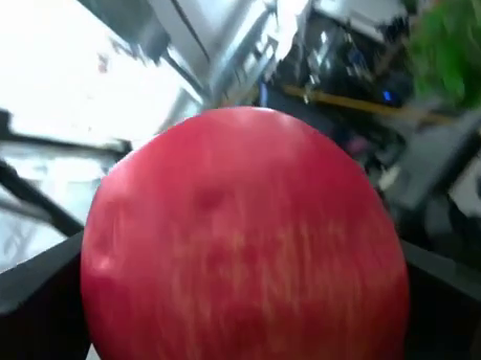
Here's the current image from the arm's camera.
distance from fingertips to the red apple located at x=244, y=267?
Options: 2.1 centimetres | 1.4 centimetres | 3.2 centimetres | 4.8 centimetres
4.8 centimetres
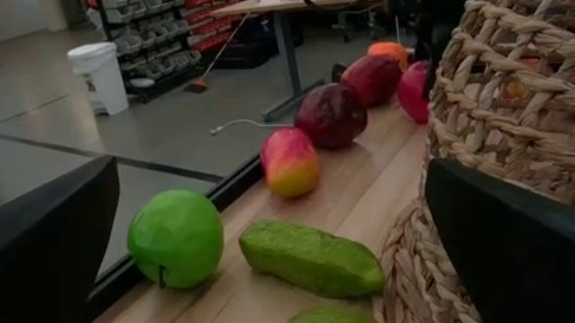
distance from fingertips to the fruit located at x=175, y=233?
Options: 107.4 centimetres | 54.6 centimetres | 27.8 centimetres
27.8 centimetres
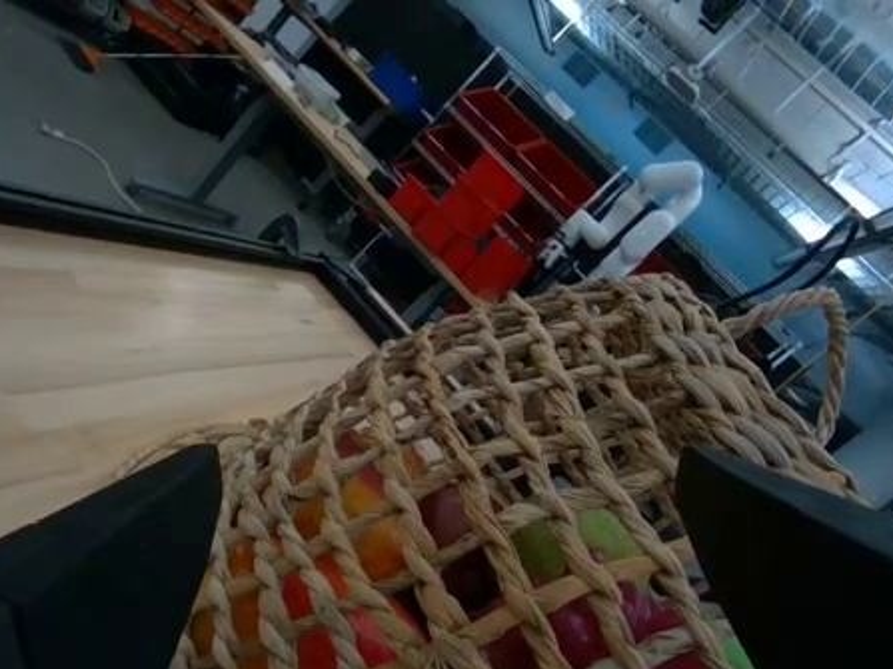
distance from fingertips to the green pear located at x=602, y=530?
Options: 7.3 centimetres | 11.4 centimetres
11.4 centimetres
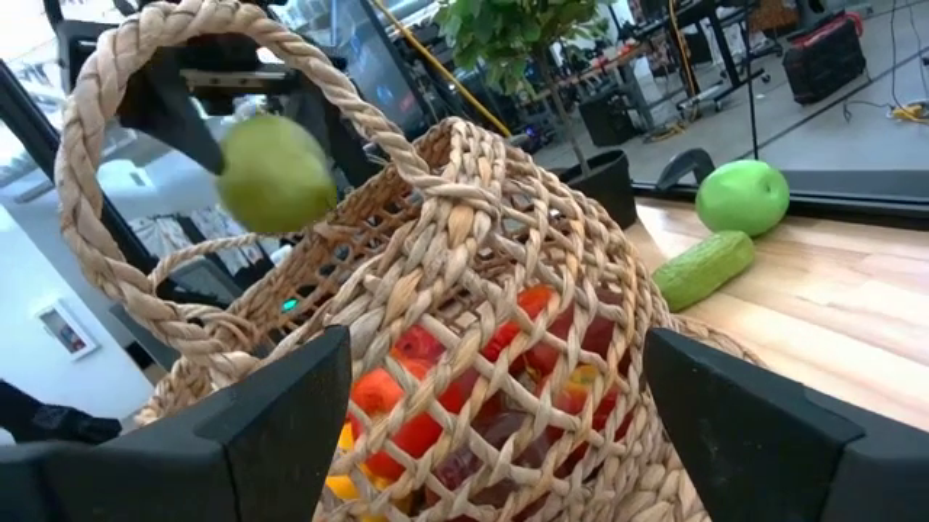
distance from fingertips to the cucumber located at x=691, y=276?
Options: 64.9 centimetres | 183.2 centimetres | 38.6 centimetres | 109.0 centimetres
38.6 centimetres
